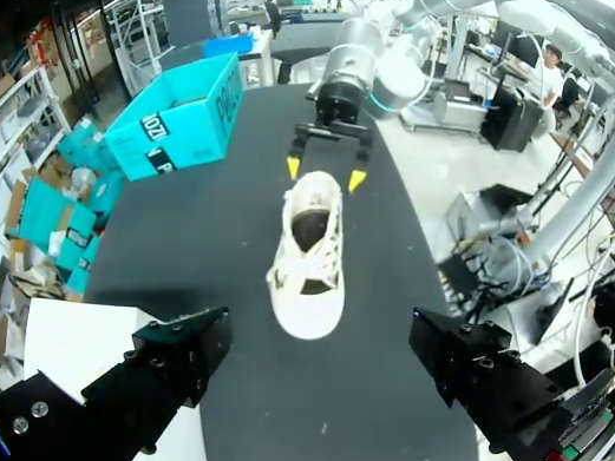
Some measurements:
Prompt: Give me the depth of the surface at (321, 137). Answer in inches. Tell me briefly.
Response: About 15.8 inches.

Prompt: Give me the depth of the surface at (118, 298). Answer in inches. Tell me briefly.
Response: About 13.5 inches.

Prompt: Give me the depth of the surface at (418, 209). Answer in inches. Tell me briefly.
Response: About 53.7 inches.

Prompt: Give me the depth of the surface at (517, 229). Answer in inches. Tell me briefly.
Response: About 36.3 inches.

